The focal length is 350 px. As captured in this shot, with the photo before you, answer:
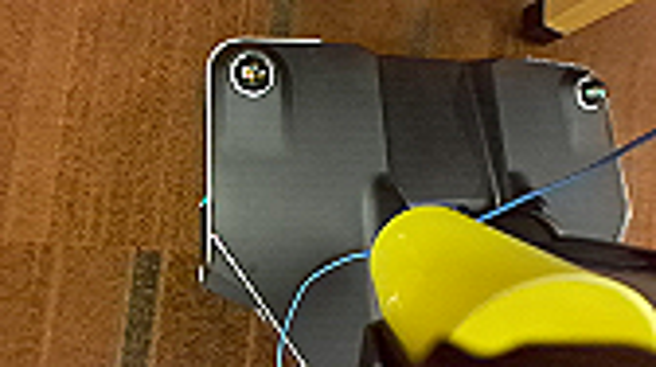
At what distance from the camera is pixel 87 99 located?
2.115 feet

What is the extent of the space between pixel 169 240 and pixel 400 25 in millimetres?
681

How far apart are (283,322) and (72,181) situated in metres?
0.489

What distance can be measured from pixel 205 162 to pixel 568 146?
21.73 inches

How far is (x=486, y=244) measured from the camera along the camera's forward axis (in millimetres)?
140

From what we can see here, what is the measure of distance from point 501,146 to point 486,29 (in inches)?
19.72

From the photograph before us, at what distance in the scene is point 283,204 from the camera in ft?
1.421

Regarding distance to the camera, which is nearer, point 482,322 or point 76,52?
point 482,322

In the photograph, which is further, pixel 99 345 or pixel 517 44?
pixel 517 44

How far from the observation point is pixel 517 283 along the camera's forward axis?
0.103m

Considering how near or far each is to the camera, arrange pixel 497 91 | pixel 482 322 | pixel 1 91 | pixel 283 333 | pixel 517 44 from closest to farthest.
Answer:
pixel 482 322
pixel 283 333
pixel 497 91
pixel 1 91
pixel 517 44

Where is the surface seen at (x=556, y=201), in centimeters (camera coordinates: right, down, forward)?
(34.9, 2.7, 54.1)

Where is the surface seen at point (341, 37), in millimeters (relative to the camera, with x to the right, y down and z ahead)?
(30, -323, 778)

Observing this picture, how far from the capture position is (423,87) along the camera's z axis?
560 millimetres

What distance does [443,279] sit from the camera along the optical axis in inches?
4.98

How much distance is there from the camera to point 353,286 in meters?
0.440

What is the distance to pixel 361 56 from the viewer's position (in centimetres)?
49.3

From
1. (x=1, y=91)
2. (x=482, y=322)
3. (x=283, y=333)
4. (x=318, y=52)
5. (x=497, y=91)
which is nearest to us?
(x=482, y=322)

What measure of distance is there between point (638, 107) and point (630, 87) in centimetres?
6.2

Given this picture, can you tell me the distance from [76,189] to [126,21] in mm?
326

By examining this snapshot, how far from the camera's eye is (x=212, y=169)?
41.8cm

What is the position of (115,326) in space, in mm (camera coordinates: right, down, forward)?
(-387, 259, 644)

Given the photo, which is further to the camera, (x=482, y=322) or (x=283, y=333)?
(x=283, y=333)
